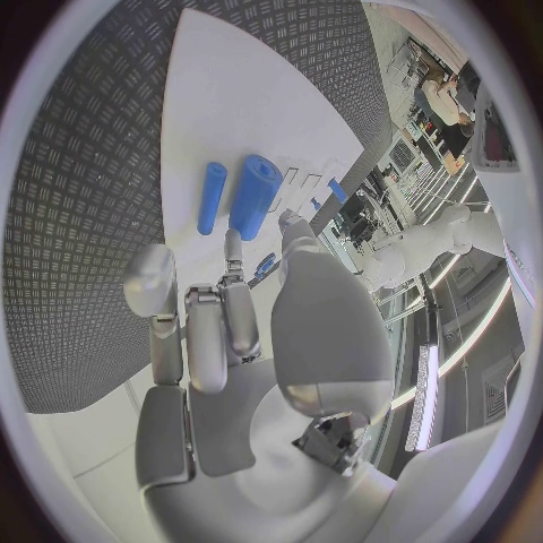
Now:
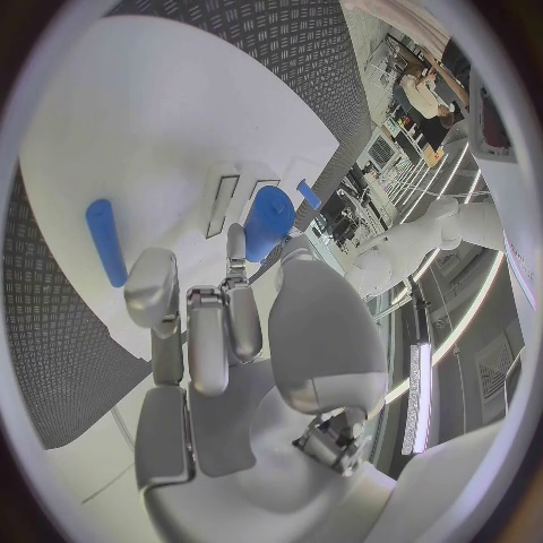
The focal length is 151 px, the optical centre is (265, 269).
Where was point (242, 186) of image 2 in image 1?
[297, 176]
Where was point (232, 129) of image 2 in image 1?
[297, 134]
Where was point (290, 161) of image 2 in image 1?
[326, 161]
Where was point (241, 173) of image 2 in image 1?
[298, 167]
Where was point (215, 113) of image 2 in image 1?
[290, 122]
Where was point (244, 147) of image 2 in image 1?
[301, 148]
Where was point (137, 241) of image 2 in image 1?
[219, 203]
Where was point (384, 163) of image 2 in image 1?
[404, 167]
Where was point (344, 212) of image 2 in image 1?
[362, 213]
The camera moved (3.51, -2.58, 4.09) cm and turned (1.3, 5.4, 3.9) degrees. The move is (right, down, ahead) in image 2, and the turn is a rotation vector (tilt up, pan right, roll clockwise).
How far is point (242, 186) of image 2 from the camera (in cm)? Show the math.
Match in image 1: (297, 176)
Lens distortion: too large to triangulate
Depth by eye ≈ 11.8 cm
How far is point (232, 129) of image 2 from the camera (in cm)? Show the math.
Match in image 1: (297, 134)
Lens distortion: too large to triangulate
Depth by eye ≈ 8.6 cm
